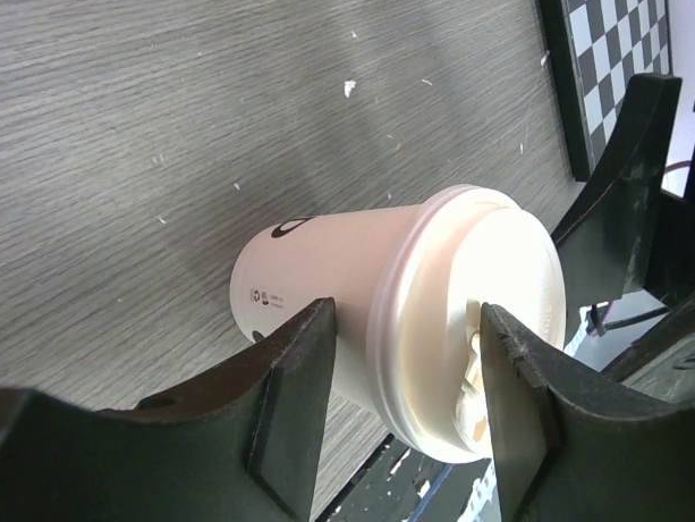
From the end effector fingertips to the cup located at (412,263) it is 0.02 meters.
